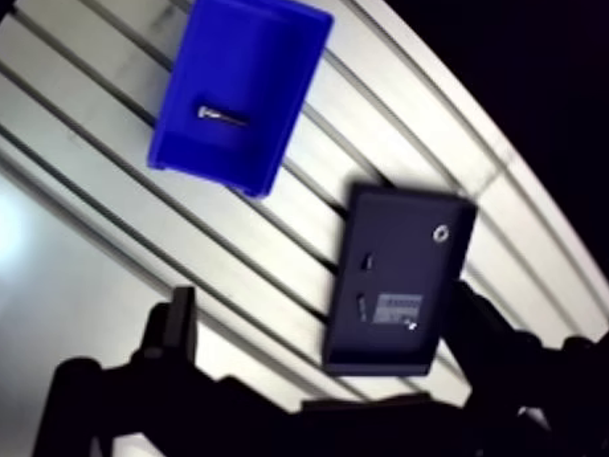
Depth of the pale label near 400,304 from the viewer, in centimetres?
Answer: The camera is 54.0 cm from the pale label near 400,304.
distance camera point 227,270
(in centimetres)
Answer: Looks like 50.5 cm.
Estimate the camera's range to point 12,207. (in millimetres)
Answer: Somewhere near 436 mm.
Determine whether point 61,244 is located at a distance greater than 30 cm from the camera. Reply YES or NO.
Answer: YES
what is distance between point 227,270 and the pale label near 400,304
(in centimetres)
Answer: It comes to 18.9 cm.
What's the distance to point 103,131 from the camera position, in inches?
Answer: Depth: 17.1 in.
